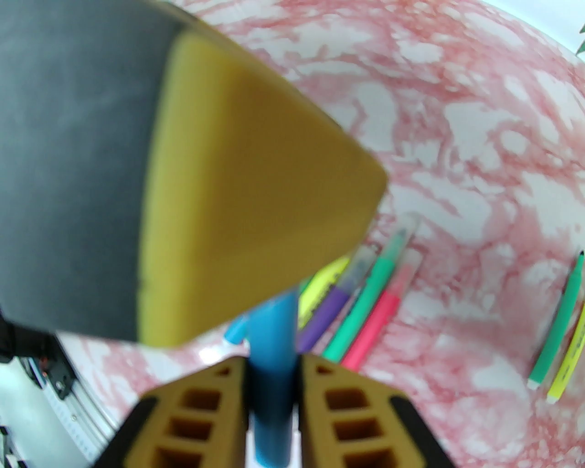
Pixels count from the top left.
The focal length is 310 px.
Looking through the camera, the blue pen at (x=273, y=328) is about 7.7 centimeters away.
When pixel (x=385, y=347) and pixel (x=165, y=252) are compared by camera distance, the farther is pixel (x=385, y=347).
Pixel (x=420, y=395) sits 17.7 centimeters from the camera.
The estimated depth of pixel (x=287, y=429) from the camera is 8.3 centimeters.
